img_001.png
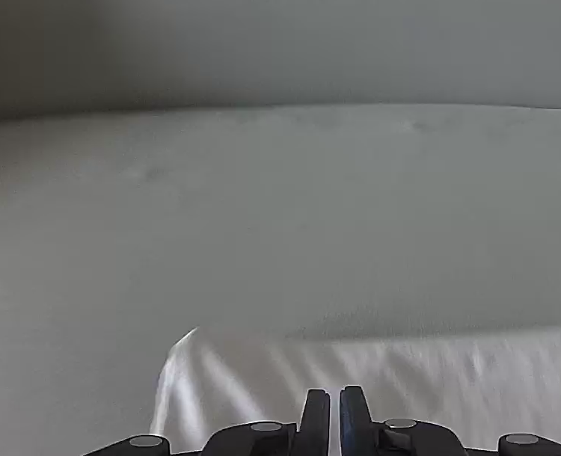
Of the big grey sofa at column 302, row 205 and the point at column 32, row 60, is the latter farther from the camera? Yes
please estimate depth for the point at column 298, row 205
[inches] Approx. 14.3 in
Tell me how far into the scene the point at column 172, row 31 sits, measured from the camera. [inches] Approx. 19.6 in
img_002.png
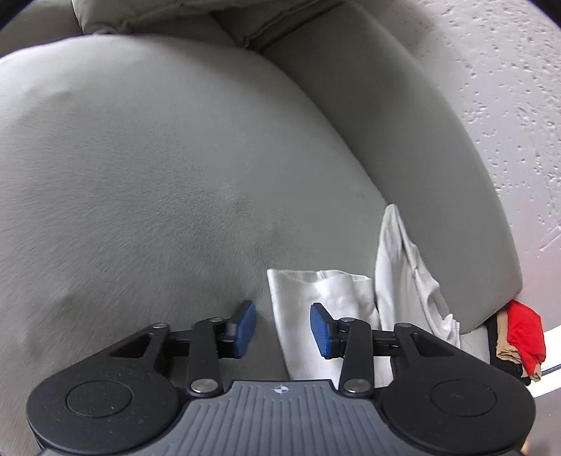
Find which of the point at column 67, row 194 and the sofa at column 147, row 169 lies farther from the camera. The sofa at column 147, row 169
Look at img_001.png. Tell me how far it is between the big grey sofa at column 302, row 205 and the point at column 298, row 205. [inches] Approx. 0.1 in
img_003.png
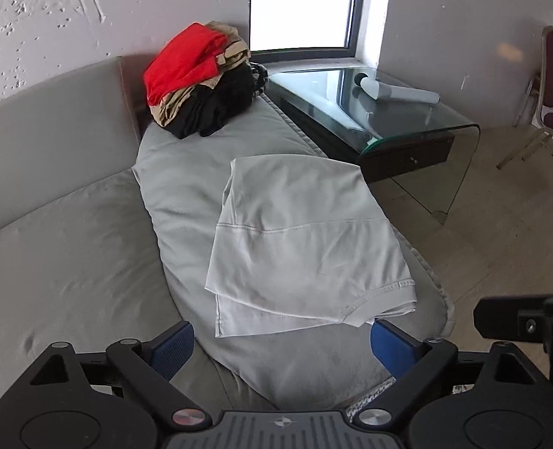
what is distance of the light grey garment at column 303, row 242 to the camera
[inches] Approx. 14.7 in
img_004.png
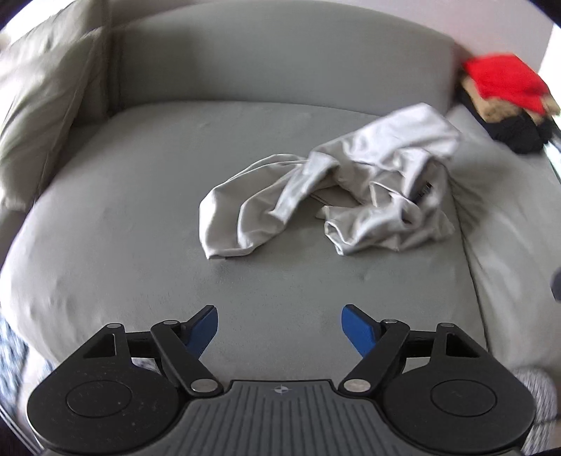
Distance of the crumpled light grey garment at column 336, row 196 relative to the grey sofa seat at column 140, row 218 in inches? Approx. 11.2 in
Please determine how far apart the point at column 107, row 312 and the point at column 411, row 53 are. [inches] Approx. 28.4 in
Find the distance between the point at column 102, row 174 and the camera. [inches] Approx. 16.2 in
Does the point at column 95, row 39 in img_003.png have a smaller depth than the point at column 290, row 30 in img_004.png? No
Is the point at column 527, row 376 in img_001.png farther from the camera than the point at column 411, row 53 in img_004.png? No
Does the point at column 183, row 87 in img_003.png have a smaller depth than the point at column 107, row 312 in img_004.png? No
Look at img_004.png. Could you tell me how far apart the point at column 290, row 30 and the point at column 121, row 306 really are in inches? Approx. 24.1 in
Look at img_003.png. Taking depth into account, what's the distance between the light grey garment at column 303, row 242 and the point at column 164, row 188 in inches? Approx. 11.6 in
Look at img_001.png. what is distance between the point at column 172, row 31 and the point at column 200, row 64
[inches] Approx. 1.7 in
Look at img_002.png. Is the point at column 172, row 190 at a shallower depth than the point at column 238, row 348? No
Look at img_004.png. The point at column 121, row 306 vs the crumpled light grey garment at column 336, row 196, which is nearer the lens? The point at column 121, row 306
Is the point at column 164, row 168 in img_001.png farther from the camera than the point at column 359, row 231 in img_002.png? Yes
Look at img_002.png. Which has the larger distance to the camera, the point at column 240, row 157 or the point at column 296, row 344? The point at column 240, row 157
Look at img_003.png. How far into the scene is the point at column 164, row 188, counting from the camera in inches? Approx. 21.3 in
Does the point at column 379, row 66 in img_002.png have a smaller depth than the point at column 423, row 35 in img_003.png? Yes
